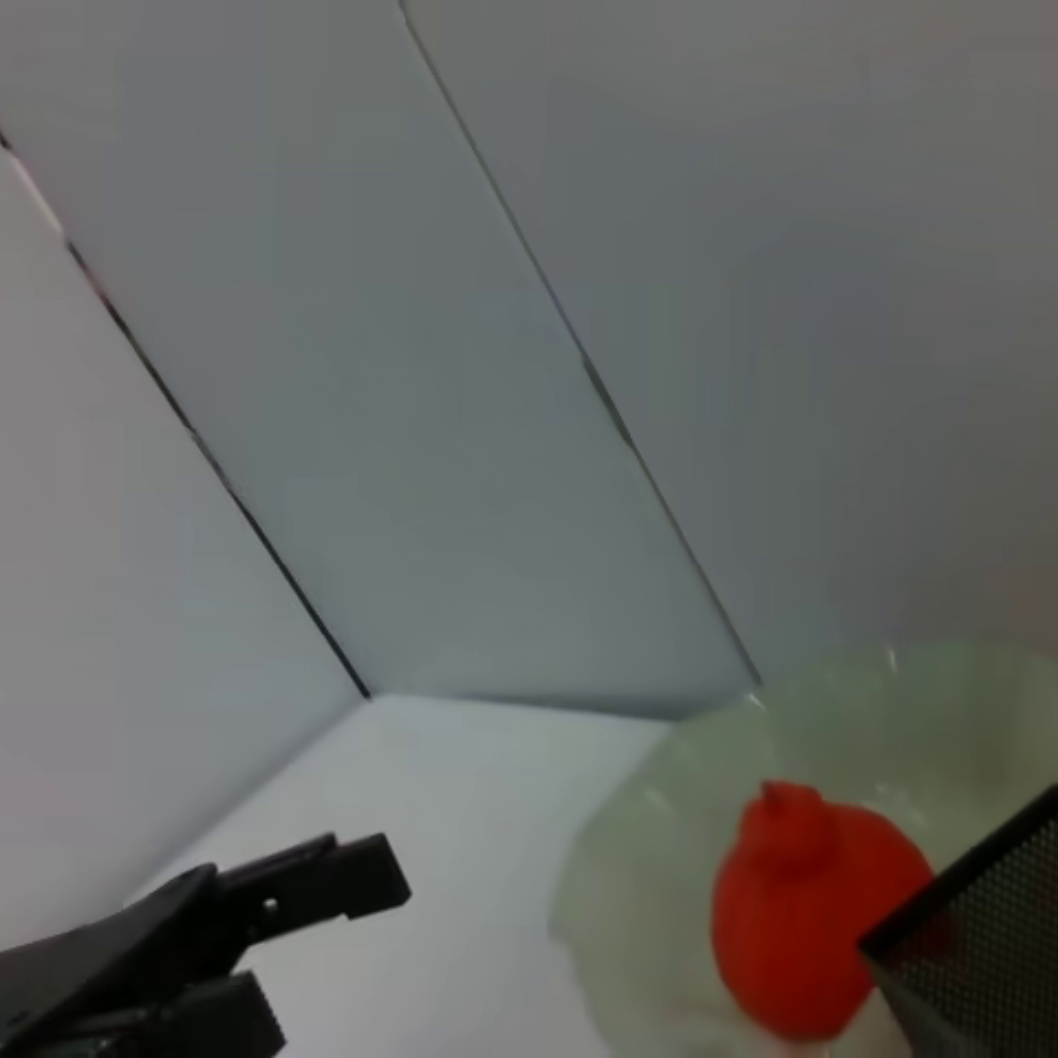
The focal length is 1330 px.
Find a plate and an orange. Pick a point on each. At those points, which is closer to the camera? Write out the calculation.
Plate: pixel (944, 704), depth ≈ 54.8 cm
Orange: pixel (805, 918), depth ≈ 45.4 cm
Compare the depths: 45.4 < 54.8
Closer to the camera: orange
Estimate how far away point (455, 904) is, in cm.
67.4
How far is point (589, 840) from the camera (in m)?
0.551
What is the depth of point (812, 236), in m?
0.487
